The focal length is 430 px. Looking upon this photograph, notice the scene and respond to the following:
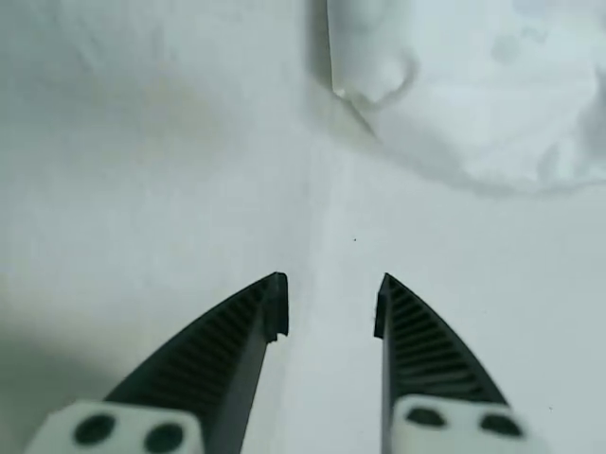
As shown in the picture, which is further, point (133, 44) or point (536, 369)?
point (536, 369)

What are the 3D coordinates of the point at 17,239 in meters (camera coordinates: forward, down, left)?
(0.198, 0.006, 0.136)

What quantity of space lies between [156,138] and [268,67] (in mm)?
60

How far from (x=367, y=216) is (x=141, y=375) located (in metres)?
0.142

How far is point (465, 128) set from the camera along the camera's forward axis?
18.2 centimetres

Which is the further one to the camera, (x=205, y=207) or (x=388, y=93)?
(x=205, y=207)

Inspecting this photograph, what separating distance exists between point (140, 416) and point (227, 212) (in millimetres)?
136

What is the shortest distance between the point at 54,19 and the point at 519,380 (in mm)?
291

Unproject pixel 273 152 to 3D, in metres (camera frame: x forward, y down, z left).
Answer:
(0.200, -0.035, 0.018)

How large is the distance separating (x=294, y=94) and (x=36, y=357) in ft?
0.590

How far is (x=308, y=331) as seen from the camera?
0.730ft

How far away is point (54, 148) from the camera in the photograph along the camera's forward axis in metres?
0.191

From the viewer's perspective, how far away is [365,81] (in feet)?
0.554

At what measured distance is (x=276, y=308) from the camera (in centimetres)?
12.5

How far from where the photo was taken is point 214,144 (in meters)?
0.197

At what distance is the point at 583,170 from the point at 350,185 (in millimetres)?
106

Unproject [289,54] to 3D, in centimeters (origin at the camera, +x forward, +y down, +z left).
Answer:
(19.1, -7.7, 1.0)

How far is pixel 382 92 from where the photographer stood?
16.9 centimetres

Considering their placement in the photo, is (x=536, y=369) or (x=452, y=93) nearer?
(x=452, y=93)

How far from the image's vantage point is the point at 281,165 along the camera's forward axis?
0.202 metres

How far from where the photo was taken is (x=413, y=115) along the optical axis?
17.3 cm
